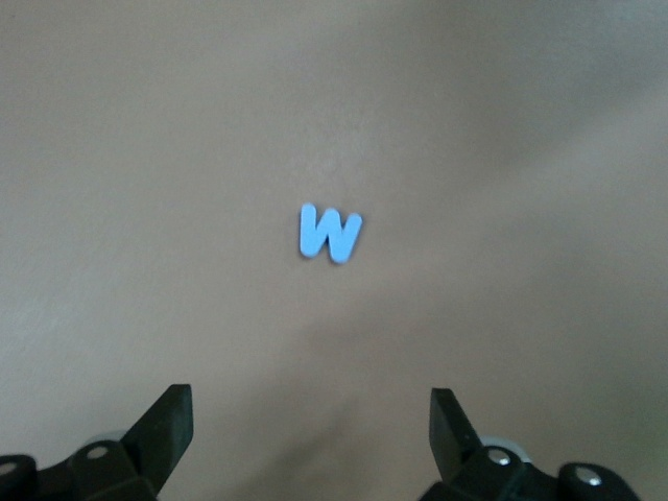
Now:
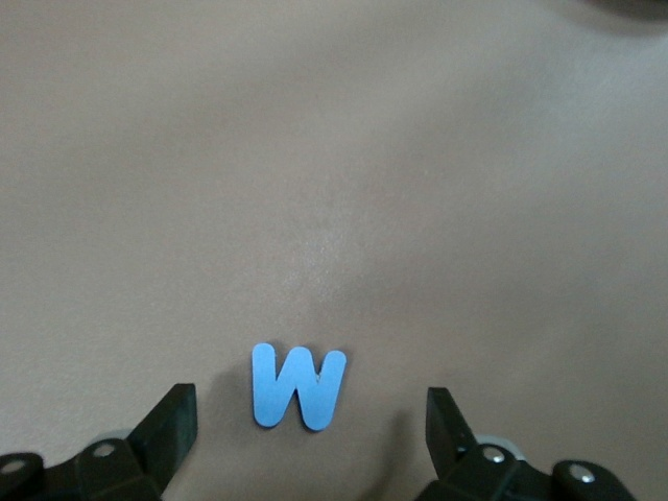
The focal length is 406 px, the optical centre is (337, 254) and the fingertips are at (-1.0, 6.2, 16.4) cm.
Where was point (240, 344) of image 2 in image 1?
[292, 204]
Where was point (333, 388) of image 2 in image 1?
[352, 238]
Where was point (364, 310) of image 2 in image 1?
[378, 190]
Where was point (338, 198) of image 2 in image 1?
[368, 110]
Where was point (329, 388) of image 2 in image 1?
[349, 238]
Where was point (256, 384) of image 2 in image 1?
[302, 229]
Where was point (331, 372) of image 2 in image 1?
[351, 227]
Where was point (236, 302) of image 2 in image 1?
[290, 176]
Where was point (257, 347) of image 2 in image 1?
[304, 206]
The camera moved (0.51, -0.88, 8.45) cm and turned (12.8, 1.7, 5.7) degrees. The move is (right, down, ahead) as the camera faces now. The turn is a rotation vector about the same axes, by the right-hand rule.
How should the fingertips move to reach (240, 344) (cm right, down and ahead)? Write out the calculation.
In image 1: (292, 204)
Lens distortion: small
Corrected for the turn = (292, 204) rotated by (-12.8, -1.7, -5.7) degrees = (280, 300)
Disparity in y = 300 − 344 = -44 px
Pixels from centre = 300 − 254 = 46 px
Depth = (focal length × move down − pixels from centre × move ahead) / disparity = (406 × (-0.88) − 46 × 8.45) / (-44) = (-357.28 − 388.7) / (-44) = -745.98 / (-44) = 17.0 cm
Right of the camera = (x − centre x) × depth / focal length = (240 − 337) × 17.0 / 406 = -4.1 cm
Down from the camera = (y − centre y) × depth / focal length = (344 − 254) × 17.0 / 406 = 3.8 cm
Offset = (right, down, depth) − fingertips = (-4.1, 3.8, 17.0) − (-1.0, 6.2, 16.4) = (-3.1, -2.4, 0.6) cm
Between the fingers? no
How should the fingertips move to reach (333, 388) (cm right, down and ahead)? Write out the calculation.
In image 1: (352, 238)
Lens distortion: small
Corrected for the turn = (352, 238) rotated by (-12.8, -1.7, -5.7) degrees = (343, 329)
Disparity in y = 329 − 388 = -59 px
Pixels from centre = 329 − 254 = 75 px
Depth = (focal length × move down − pixels from centre × move ahead) / disparity = (406 × (-0.88) − 75 × 8.45) / (-59) = (-357.28 − 633.75) / (-59) = -991.03 / (-59) = 16.8 cm
Right of the camera = (x − centre x) × depth / focal length = (333 − 337) × 16.8 / 406 = -0.2 cm
Down from the camera = (y − centre y) × depth / focal length = (388 − 254) × 16.8 / 406 = 5.5 cm
Offset = (right, down, depth) − fingertips = (-0.2, 5.5, 16.8) − (-1.0, 6.2, 16.4) = (0.8, -0.7, 0.4) cm
Between the fingers? yes
